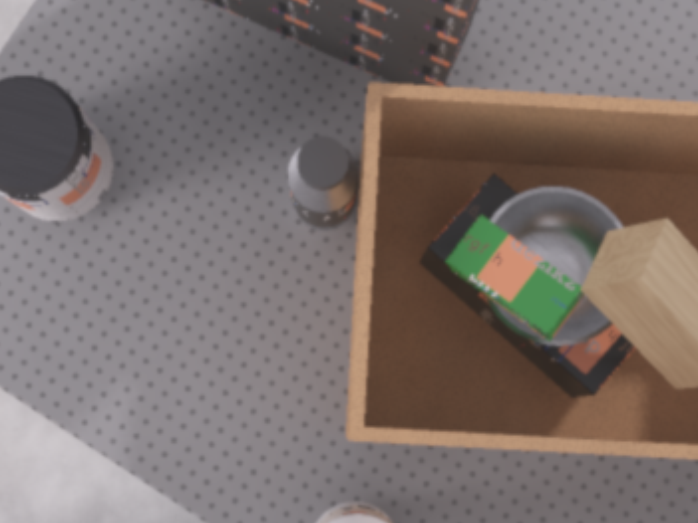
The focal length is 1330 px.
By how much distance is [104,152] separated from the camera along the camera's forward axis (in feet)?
2.874

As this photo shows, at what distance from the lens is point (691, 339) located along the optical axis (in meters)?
0.730

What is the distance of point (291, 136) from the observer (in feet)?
3.013

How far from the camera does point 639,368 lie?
0.899 m

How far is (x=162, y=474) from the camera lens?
0.890 m

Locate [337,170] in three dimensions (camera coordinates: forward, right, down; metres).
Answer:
(0.781, -0.007, -0.053)

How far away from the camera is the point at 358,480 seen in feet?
2.923

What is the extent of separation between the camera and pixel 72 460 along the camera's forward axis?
5.854 ft

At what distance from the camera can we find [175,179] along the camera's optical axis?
914 mm

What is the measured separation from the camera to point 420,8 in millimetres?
747
